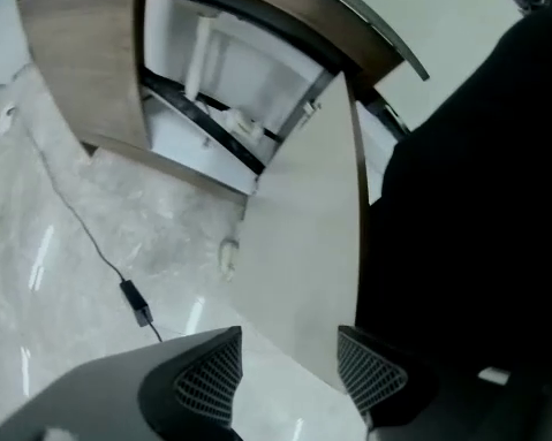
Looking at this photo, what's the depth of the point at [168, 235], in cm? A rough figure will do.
approximately 62 centimeters
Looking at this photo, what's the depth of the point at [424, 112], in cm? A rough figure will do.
approximately 61 centimeters
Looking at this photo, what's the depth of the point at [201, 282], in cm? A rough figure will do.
approximately 61 centimeters
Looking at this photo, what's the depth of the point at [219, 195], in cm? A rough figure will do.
approximately 61 centimeters
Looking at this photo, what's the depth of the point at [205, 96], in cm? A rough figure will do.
approximately 73 centimeters
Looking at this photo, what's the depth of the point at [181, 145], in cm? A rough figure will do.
approximately 52 centimeters
